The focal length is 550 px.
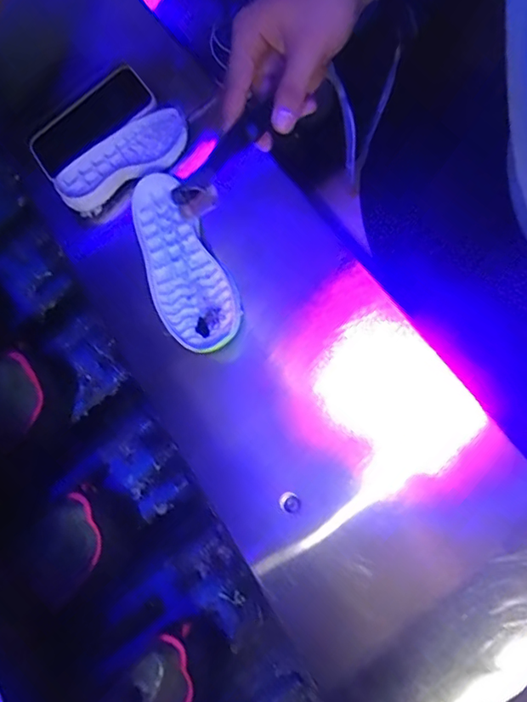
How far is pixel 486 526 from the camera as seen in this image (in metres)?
0.625

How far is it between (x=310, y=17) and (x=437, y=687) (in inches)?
24.15

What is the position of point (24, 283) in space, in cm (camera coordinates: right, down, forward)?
(-29.7, -8.4, 68.2)

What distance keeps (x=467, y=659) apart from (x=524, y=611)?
7.7 cm

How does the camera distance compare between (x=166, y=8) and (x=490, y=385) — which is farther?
(x=166, y=8)

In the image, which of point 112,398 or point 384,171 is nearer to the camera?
point 112,398

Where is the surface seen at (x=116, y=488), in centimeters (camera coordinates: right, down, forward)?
(-15.3, 14.3, 57.3)

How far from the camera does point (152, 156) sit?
60.5cm

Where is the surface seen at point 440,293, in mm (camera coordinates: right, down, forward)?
(232, -75, 720)

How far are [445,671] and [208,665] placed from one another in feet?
0.815

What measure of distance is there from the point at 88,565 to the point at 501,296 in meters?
0.559

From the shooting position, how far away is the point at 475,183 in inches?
27.42

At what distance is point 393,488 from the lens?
981mm

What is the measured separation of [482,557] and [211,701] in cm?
32.4

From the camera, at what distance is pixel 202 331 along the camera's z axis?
0.529 m

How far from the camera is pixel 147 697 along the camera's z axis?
0.424 m

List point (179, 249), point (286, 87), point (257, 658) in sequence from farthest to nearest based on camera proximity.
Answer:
point (179, 249) > point (257, 658) > point (286, 87)

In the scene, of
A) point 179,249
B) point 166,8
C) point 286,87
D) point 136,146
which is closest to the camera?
point 286,87

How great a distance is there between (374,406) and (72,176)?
495 mm

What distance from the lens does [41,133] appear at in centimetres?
65.5

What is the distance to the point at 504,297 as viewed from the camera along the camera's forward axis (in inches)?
26.95

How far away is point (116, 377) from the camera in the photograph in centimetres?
60.8

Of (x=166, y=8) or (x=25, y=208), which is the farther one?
(x=166, y=8)
